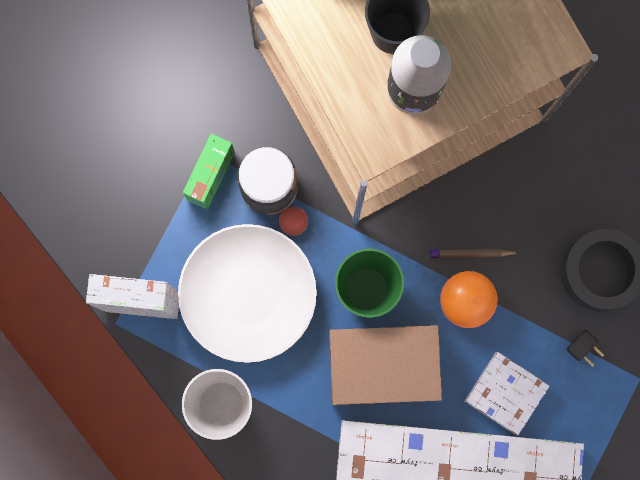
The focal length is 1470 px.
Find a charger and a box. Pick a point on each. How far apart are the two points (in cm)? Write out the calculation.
Charger: at (583, 346), depth ≈ 198.4 cm
Box: at (385, 365), depth ≈ 191.6 cm
Gap in the image plane ≈ 27.1 cm
Depth gap = 198.4 - 191.6 = 6.8 cm
Straight-line distance = √(gap in the image plane² + depth gap²) = √(27.1² + 6.8²) = 27.9 cm
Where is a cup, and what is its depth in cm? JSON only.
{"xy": [395, 21], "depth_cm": 166.4}
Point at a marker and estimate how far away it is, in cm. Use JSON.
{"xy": [470, 253], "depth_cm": 200.3}
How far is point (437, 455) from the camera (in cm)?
192.9
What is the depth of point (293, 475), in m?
1.981
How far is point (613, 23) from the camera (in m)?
2.051
